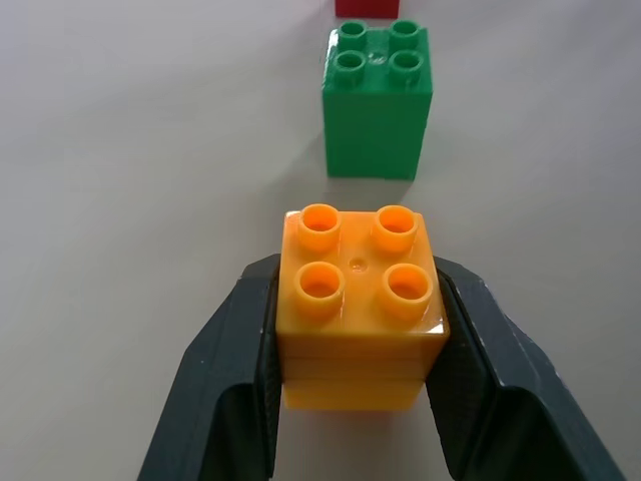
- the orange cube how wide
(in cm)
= 3.1
